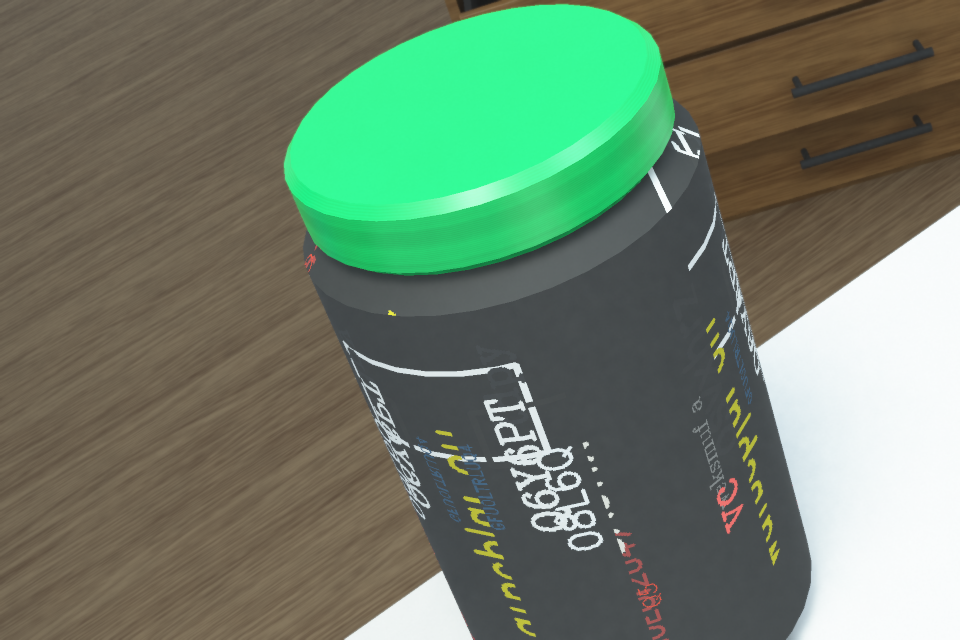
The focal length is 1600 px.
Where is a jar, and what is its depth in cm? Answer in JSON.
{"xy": [553, 331], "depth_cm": 27.5}
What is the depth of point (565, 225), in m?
0.269
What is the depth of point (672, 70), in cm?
176.3
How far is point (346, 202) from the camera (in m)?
0.274
